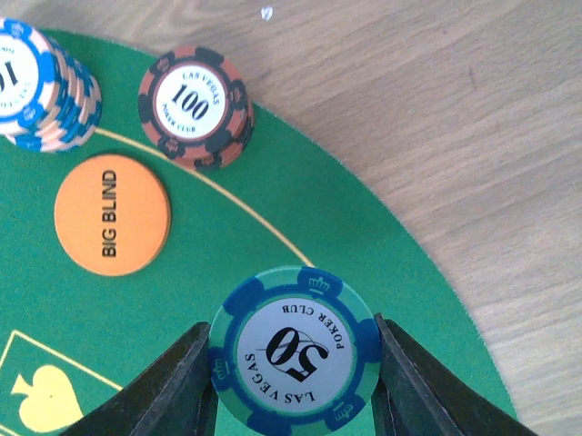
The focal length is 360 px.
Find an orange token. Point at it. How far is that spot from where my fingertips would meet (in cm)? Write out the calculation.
Where the fingertips would meet: pixel (294, 341), depth ≈ 9.6 cm
Orange token: pixel (112, 204), depth ≈ 14.1 cm
Ahead = object depth - fingertip depth = 14.1 - 9.6 = 4.5 cm
Right of the fingertips ≈ -7.2 cm
Down from the fingertips ≈ -3.9 cm
Distance = sqrt(ahead^2 + right^2 + down^2) = sqrt(4.5^2 + (-7.2)^2 + (-3.9)^2) = 9.3 cm
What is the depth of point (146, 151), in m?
0.143
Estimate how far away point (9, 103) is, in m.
0.122
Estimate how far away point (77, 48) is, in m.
0.144
